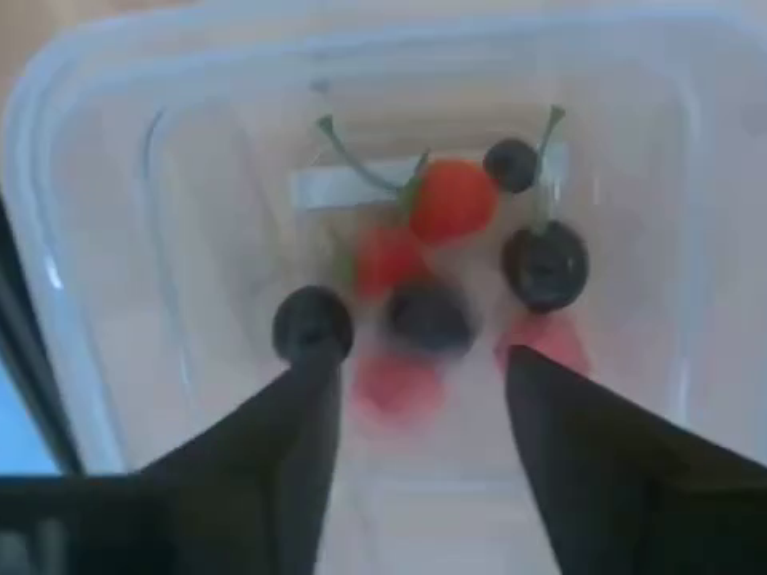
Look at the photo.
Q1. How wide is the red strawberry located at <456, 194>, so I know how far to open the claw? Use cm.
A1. 2.2 centimeters

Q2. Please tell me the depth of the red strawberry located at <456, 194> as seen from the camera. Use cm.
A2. 14.2 centimeters

